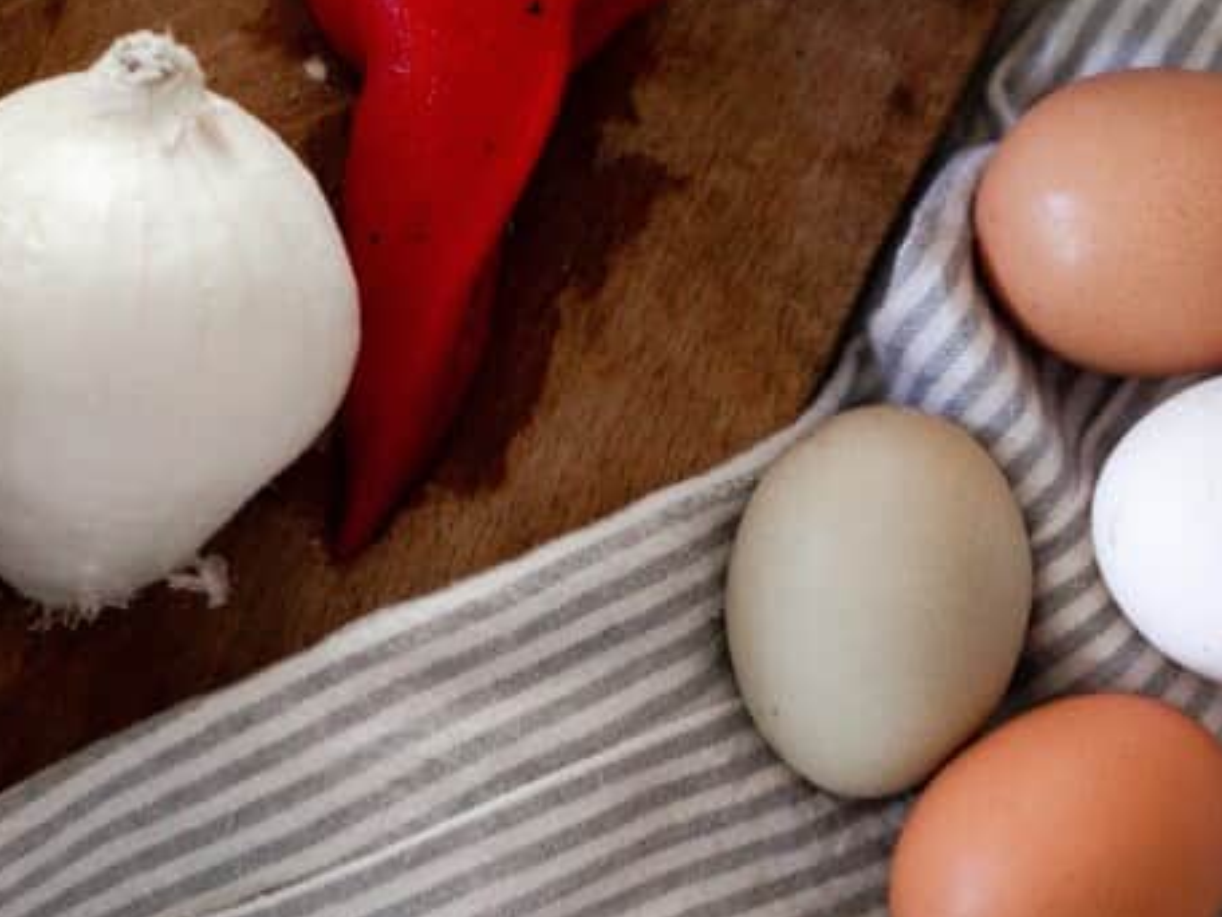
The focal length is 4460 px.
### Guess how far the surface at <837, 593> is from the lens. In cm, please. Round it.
66 centimetres, roughly.

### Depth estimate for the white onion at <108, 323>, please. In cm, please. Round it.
Approximately 63 centimetres.

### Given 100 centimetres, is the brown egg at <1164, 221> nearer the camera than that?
yes

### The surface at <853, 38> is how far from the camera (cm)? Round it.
About 69 centimetres from the camera.

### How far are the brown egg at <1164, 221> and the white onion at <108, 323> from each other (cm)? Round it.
~16 centimetres

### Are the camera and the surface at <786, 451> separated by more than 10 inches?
yes

